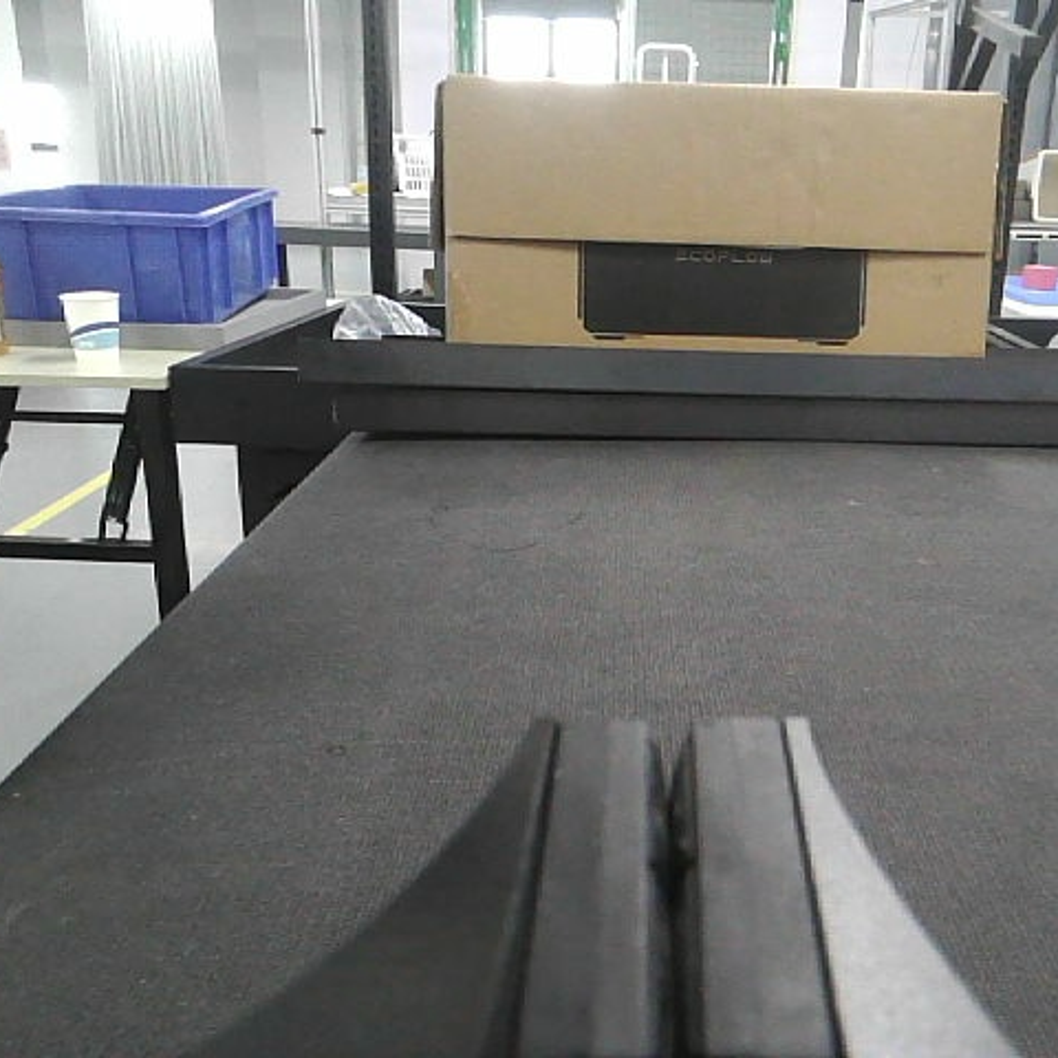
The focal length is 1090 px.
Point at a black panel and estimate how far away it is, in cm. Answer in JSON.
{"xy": [719, 294], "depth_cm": 87.9}
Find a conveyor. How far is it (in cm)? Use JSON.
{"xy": [851, 574], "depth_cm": 63.0}
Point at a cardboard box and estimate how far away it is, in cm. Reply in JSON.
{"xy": [719, 155], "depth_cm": 86.1}
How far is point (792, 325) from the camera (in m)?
0.889
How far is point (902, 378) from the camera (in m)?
0.884
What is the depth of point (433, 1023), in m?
0.068
